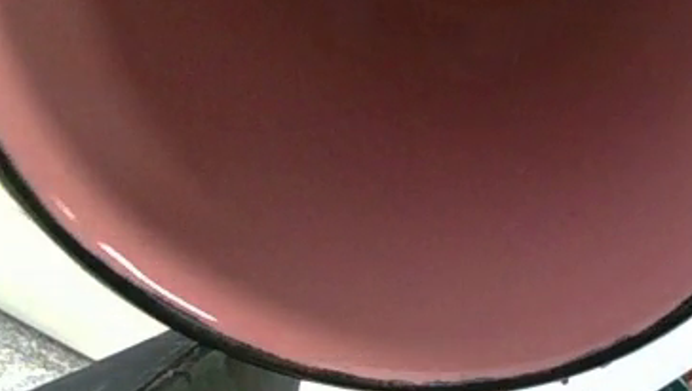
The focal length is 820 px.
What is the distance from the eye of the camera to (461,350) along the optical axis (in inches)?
3.62

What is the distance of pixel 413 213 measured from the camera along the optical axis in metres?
0.110

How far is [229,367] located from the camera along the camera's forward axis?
0.374ft

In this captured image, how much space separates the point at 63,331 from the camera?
1.825ft

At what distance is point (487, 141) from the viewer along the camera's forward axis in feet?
0.392

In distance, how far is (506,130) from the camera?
120mm

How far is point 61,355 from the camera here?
564 millimetres

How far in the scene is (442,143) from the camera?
0.120 metres

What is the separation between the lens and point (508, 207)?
109 mm
